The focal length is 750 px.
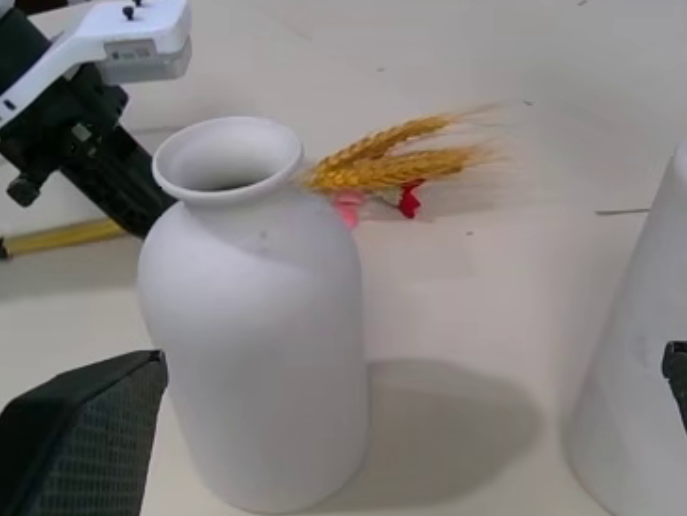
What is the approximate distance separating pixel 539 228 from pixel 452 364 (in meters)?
0.11

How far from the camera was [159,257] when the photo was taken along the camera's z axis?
23.0 cm

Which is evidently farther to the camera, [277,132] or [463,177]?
[463,177]

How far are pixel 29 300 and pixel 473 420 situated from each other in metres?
0.23

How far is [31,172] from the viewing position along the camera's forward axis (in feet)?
1.17

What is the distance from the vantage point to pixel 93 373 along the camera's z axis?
84mm

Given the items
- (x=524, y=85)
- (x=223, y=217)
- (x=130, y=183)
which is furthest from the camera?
(x=524, y=85)

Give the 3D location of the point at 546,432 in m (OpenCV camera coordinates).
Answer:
(0.083, 0.071, 0.297)

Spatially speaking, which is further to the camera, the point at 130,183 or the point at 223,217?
the point at 130,183

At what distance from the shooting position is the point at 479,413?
307 millimetres

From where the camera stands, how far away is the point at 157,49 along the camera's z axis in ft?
1.10

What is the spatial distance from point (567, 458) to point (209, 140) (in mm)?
181

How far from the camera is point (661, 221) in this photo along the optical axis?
0.718 feet

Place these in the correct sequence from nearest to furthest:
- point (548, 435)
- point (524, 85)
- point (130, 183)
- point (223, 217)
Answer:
point (223, 217) < point (548, 435) < point (130, 183) < point (524, 85)

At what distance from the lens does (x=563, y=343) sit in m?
0.33

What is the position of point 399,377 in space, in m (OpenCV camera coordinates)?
(0.025, 0.053, 0.325)

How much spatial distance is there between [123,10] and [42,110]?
58 mm

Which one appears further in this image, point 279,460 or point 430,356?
point 430,356

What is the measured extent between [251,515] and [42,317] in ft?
0.53

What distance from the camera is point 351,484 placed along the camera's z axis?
284 mm

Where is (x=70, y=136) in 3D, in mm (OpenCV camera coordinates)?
(-126, -56, 351)

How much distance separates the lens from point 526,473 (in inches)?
11.09

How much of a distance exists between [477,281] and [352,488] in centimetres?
13.4
